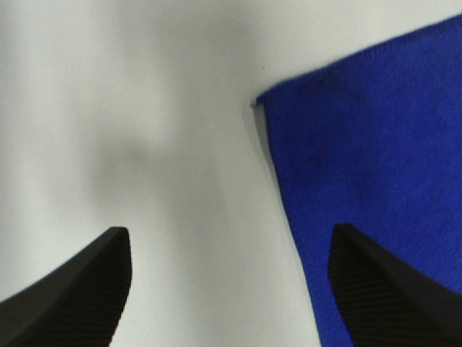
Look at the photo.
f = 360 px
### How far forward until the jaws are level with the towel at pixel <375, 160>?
7.8 cm.

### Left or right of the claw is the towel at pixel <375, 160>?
Right.

